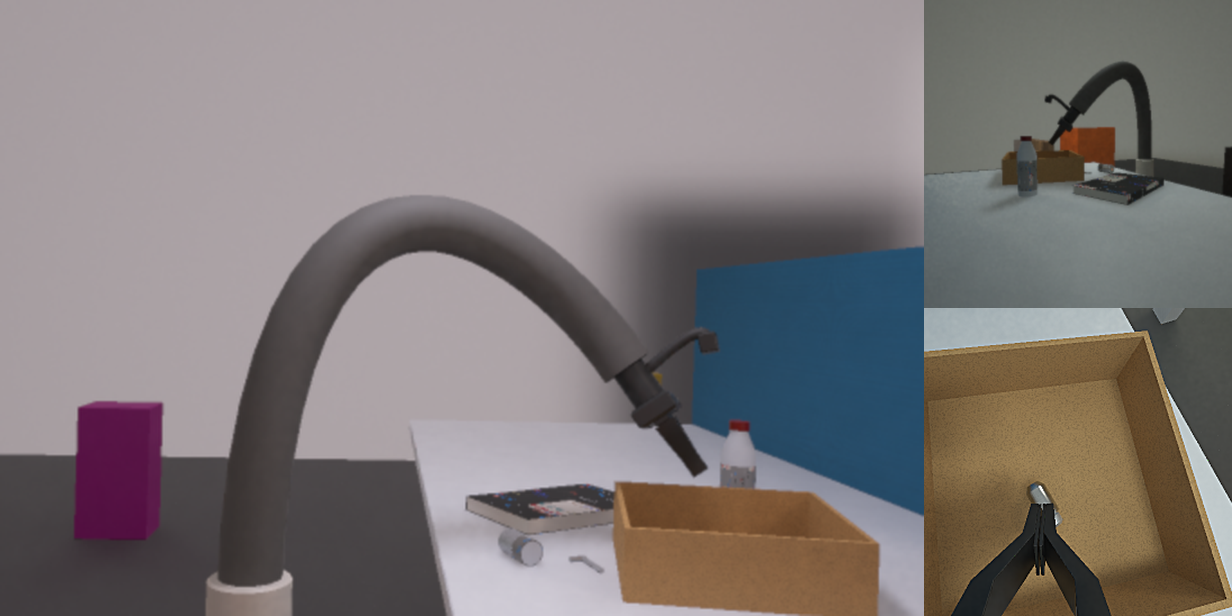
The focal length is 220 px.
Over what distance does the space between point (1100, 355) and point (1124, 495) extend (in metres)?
0.169

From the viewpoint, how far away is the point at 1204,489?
0.307 meters

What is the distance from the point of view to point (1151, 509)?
0.283 m

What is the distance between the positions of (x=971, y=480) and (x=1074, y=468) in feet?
0.407

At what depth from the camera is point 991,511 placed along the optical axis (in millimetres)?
244

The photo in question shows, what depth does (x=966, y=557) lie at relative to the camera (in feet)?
0.752

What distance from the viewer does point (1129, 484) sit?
284 mm

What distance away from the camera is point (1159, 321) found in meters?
1.233

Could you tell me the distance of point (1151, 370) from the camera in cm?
23.4

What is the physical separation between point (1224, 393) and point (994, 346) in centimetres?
133.4

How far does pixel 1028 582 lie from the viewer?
0.780 feet

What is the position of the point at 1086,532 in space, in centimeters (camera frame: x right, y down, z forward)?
(0.8, 8.3, 26.1)

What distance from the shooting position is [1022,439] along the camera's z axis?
0.267m

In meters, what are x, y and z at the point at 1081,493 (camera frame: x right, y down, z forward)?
(0.003, 0.039, 0.269)

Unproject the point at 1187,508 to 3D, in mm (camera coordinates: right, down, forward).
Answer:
(102, 44, 221)
